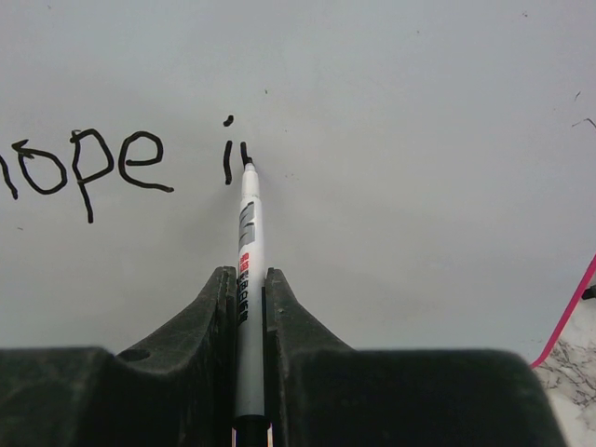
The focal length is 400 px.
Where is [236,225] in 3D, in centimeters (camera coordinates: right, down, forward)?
(-3.5, 0.1, 22.3)

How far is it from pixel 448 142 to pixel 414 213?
4.4 cm

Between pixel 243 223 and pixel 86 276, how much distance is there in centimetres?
12.6

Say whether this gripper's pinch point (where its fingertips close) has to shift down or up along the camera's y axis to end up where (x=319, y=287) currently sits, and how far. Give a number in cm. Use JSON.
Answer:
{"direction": "down", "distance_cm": 2.0}

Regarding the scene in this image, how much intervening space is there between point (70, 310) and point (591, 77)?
31.2 centimetres

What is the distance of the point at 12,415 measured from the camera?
0.093 feet

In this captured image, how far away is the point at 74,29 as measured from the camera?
0.523ft

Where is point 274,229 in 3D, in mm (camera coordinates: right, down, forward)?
(-14, 3, 228)

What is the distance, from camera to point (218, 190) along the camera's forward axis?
0.210m

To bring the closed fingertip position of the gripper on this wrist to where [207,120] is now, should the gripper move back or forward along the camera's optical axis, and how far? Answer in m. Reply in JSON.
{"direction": "forward", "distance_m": 0.040}

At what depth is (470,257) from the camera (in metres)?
0.259

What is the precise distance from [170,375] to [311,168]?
6.83 inches

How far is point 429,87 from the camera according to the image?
19.4 centimetres

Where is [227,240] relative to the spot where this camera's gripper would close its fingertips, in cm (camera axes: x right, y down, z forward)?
(-2.4, -1.0, 8.0)

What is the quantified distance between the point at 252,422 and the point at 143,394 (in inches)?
2.28

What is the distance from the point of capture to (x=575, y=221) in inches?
9.99

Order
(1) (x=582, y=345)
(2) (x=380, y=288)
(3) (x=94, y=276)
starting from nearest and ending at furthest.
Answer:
1. (3) (x=94, y=276)
2. (2) (x=380, y=288)
3. (1) (x=582, y=345)

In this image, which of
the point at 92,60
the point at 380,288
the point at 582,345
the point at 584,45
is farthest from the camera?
the point at 582,345

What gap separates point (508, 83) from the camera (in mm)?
199

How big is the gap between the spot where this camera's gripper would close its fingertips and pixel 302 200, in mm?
81

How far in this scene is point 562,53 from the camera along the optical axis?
0.638 ft

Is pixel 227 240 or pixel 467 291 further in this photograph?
pixel 467 291

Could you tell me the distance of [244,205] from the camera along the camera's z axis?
17.2 cm

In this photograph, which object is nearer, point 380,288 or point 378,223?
point 378,223

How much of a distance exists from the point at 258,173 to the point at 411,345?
182 millimetres

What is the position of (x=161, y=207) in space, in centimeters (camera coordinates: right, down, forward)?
(-7.3, -0.9, 21.1)
